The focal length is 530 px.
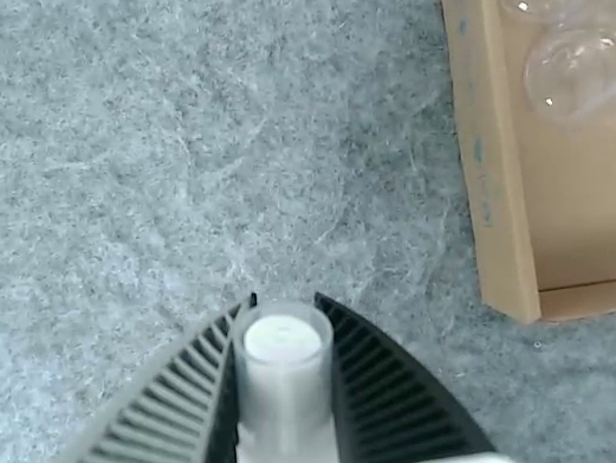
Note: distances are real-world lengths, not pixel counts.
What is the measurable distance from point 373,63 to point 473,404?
16.5 cm

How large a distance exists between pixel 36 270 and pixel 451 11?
0.226 metres

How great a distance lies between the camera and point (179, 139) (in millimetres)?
261

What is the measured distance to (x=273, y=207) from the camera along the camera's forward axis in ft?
0.829

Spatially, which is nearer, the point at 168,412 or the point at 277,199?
the point at 168,412

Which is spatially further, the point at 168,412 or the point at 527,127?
the point at 527,127

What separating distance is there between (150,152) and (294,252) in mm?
85

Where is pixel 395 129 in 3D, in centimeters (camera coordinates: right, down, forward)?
(4.2, -4.8, 25.4)

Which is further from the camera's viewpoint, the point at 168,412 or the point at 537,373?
the point at 537,373

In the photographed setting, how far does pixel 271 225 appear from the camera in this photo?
0.824 ft

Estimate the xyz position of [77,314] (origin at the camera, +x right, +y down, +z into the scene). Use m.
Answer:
(-0.108, 0.039, 0.252)

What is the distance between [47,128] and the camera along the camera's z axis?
266 millimetres

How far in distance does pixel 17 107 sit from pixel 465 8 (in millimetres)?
213

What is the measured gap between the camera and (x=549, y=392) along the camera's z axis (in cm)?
23.1

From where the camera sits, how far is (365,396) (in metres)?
0.099

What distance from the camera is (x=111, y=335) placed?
24.9 centimetres

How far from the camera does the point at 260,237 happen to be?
25.1cm

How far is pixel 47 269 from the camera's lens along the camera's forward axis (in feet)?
0.844

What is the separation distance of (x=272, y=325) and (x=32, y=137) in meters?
0.208

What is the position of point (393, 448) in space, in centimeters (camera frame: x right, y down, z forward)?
(1.4, 3.5, 8.5)

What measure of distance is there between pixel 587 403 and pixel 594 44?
6.36 inches
